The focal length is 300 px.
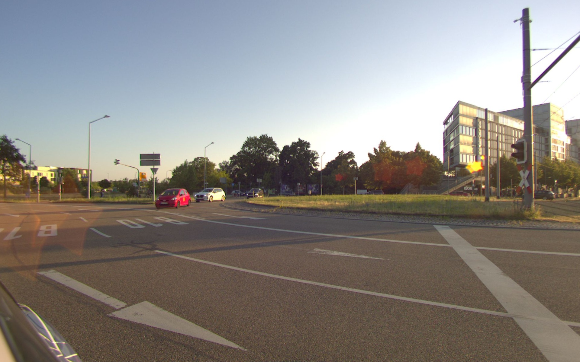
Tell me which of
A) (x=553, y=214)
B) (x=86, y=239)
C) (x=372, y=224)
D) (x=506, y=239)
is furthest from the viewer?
(x=553, y=214)

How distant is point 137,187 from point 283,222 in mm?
47463

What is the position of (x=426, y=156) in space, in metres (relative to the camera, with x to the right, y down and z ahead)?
(32.29, -5.28, 68.86)

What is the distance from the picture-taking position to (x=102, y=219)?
48.7 ft

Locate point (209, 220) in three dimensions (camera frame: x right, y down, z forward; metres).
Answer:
(-3.48, 1.78, 13.80)

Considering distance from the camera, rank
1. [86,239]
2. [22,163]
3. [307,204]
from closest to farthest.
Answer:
[86,239]
[307,204]
[22,163]

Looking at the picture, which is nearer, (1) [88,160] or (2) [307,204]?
(2) [307,204]

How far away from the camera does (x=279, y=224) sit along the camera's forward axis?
11.6m

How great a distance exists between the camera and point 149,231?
10069 mm

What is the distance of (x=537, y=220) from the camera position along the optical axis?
37.8 ft

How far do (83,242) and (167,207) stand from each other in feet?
47.1

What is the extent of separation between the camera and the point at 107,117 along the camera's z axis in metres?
37.0

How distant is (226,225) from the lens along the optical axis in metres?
11.4

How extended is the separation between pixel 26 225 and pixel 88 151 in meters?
28.6

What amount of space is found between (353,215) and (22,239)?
12.2m

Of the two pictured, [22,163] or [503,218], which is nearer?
[503,218]

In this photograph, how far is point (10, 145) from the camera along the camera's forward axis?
5409cm

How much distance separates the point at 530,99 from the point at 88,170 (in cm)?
4240

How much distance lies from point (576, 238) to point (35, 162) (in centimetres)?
7317

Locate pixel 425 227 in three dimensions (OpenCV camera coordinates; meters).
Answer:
(4.71, 1.58, 10.17)

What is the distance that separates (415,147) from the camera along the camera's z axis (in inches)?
2828

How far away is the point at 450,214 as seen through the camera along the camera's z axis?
12.8 metres

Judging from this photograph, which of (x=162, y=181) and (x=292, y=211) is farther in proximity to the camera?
(x=162, y=181)
